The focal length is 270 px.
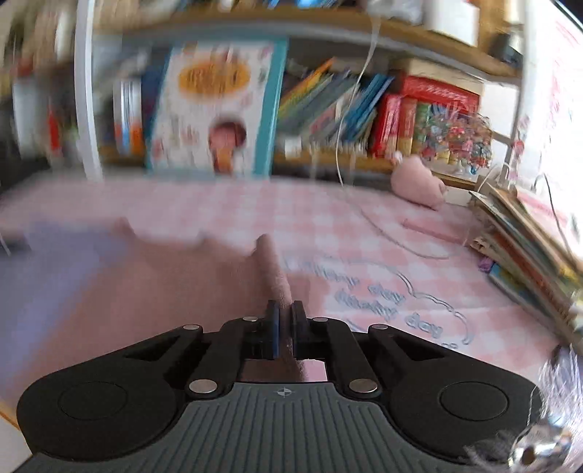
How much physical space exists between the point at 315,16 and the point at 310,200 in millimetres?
345

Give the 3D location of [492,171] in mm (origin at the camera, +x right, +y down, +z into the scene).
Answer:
(489, -168, 481)

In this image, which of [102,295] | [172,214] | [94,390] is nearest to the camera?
[94,390]

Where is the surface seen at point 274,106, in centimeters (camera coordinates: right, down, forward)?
(-1.6, -23.8, 43.1)

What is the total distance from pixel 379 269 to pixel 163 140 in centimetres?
44.1

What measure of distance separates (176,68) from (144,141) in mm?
187

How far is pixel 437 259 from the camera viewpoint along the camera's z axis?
0.307 m

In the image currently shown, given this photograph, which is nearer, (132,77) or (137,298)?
(137,298)

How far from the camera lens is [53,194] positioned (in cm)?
40.4

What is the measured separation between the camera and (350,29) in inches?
16.07

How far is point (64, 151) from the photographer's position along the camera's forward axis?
53.8 centimetres

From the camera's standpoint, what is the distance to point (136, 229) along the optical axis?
317 mm

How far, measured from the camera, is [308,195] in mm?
427

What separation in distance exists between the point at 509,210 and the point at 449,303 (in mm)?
203

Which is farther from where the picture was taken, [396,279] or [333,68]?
[333,68]

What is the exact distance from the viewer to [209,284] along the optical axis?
0.630ft

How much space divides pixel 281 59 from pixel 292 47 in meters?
0.141

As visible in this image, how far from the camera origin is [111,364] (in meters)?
0.057

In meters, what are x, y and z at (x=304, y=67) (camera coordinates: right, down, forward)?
(0.041, -0.338, 0.445)

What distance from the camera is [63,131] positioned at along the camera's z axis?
0.508 m

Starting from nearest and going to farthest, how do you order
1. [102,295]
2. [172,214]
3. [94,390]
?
[94,390]
[102,295]
[172,214]

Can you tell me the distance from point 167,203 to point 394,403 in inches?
15.66

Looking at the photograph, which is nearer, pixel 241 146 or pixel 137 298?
pixel 137 298
